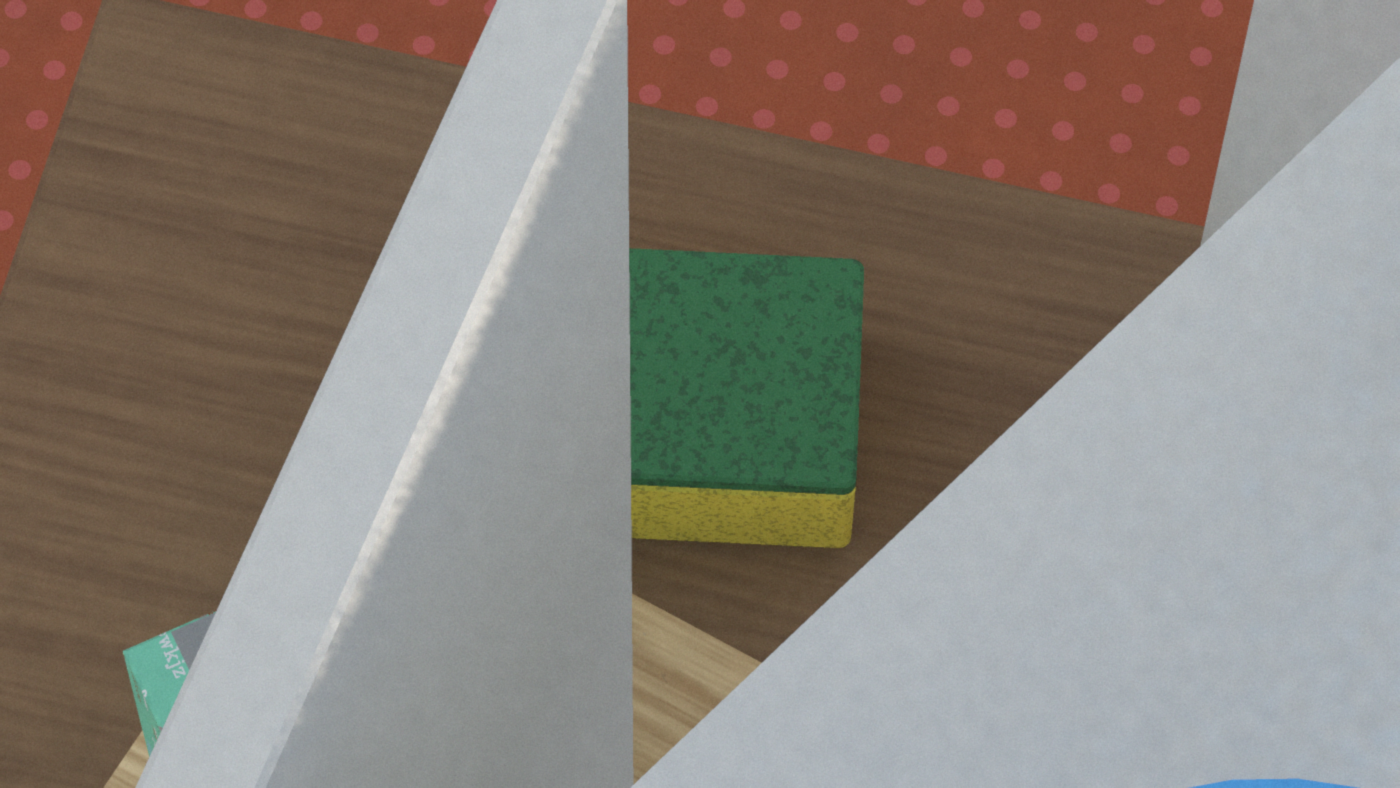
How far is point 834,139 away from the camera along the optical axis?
235.6 centimetres

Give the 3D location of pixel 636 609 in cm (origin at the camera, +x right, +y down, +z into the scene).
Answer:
(-1.6, 5.5, 123.1)

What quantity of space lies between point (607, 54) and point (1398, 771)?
0.136 metres

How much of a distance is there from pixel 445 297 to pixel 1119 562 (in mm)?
87

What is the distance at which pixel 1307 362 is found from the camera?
1.910 feet

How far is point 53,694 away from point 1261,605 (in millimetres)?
692

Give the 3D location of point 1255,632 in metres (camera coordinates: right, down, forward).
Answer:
(0.065, 0.028, 0.567)

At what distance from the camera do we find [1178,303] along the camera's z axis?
58.5 cm

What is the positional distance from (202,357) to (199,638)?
189 mm

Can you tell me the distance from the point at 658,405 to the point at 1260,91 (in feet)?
0.559

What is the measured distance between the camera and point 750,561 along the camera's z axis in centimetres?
123.8

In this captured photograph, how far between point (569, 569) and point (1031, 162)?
1656 mm

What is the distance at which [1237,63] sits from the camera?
7.799ft

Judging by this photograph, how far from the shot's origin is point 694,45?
2.379 metres

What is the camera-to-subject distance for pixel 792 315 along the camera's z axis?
1.224 meters

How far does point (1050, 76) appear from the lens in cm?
237.3

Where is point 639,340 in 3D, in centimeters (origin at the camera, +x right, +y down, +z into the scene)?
(-1.5, -1.3, 122.1)

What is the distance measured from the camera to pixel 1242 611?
1.863 ft
